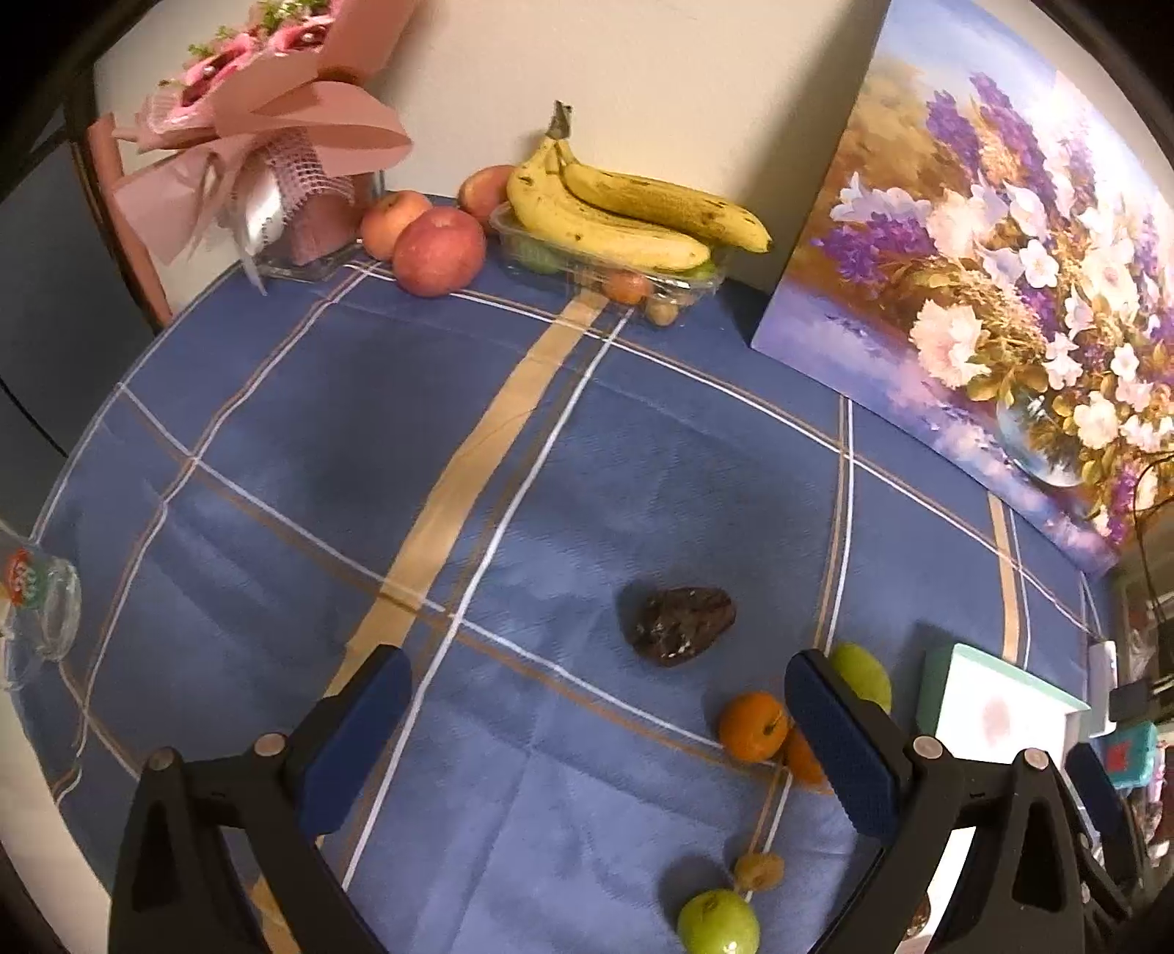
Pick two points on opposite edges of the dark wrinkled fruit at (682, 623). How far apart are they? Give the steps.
Real span ≈ 4.0 cm
Edge pixels: (652, 590), (706, 649)
Span in the image = sqrt((706 - 652)^2 + (649 - 590)^2) = 80 px
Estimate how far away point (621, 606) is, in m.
0.228
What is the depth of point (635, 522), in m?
0.249
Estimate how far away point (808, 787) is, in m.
0.197
